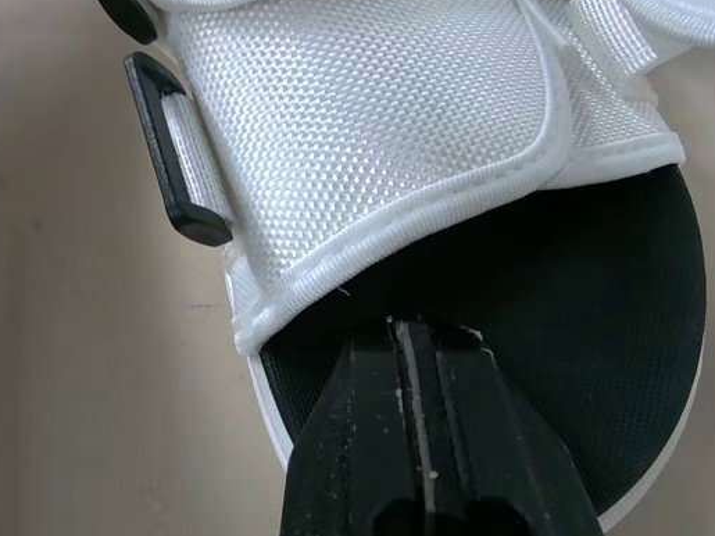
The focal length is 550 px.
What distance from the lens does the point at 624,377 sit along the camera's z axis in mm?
94

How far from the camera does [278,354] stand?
0.093 metres

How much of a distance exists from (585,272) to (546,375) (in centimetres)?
2.4

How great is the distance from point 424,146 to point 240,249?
0.036 meters

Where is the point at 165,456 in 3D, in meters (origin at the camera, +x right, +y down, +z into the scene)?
(-0.041, 0.040, 0.115)

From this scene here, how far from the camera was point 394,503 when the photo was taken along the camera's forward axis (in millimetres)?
54

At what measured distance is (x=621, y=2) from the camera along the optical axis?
0.320 ft

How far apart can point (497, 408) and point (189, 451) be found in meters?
0.076

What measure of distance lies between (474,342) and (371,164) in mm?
31

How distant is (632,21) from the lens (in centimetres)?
9.8

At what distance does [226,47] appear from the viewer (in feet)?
0.317

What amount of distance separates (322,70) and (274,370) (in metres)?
0.051

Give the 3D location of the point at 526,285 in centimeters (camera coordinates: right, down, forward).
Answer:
(3.1, 0.3, 10.0)

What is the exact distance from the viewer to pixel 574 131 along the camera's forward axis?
0.332 ft

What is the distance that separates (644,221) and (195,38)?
0.314ft

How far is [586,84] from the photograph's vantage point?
10.7cm

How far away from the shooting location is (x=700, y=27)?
0.291ft

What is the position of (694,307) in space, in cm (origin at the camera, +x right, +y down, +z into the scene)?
(6.4, 0.8, 10.2)
